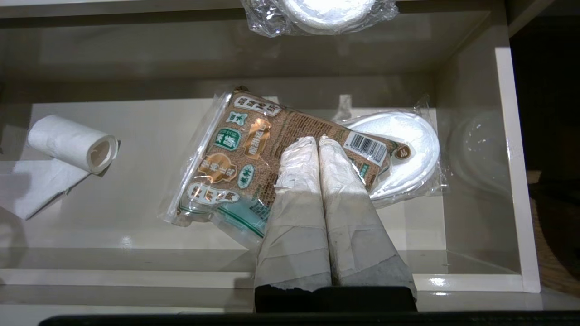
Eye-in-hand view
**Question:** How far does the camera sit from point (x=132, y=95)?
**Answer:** 45.2 centimetres.

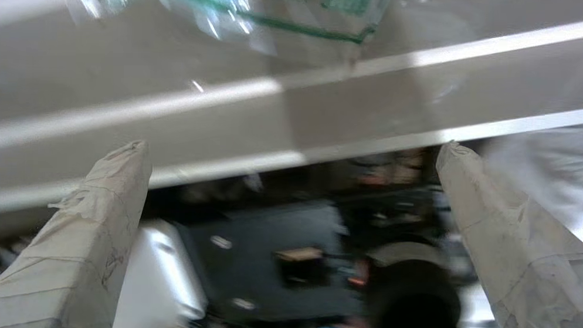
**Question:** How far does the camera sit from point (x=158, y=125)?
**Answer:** 28.6 centimetres.

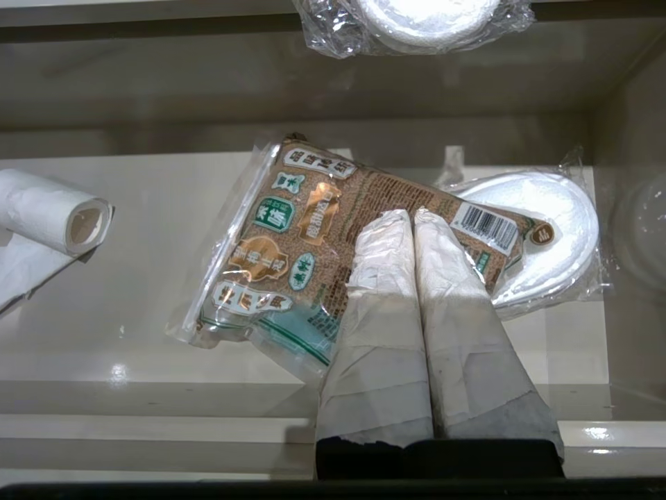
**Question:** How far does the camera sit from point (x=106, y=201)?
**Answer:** 45.7 centimetres.

